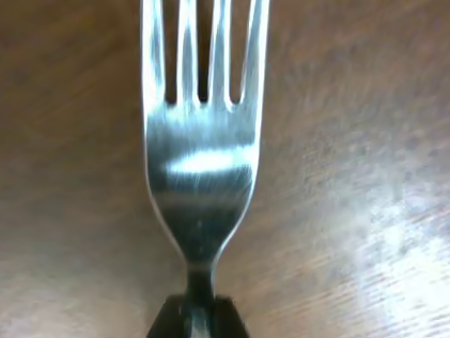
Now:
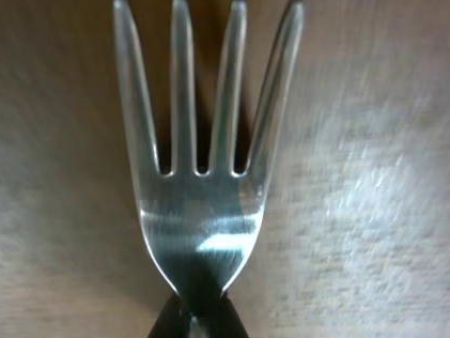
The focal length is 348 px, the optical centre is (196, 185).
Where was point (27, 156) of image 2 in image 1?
out of view
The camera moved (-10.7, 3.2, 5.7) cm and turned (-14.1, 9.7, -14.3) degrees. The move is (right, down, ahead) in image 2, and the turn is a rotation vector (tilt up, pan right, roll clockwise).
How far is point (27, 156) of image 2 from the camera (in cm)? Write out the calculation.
In image 1: out of view, so can't triangulate
Depth by eye ≈ 7.0 cm
